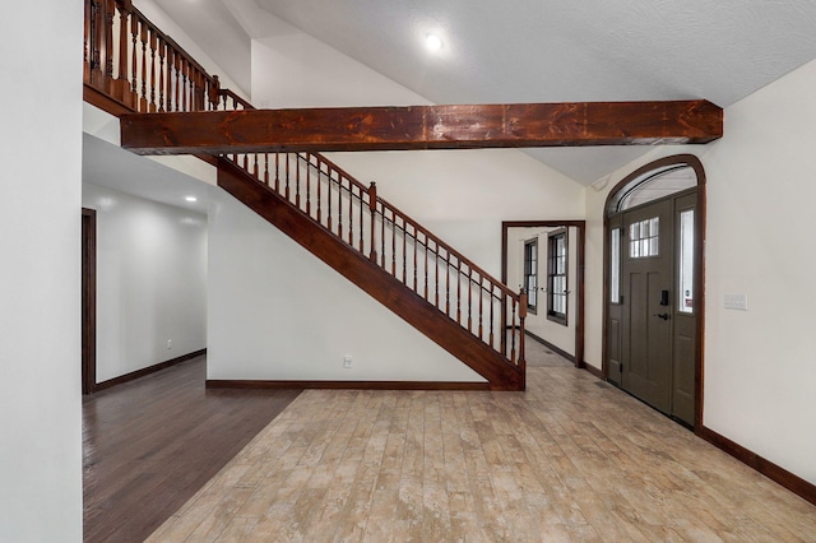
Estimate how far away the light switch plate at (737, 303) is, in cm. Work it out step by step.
Opposite edges: (723, 302), (747, 302)
True size: about 17.5 cm
Apparent size = 747 - 723 = 24 px
Focal length: about 420 px
Distance = focal length * true size / apparent size = 420 * 17.5 / 24 = 306.2 cm
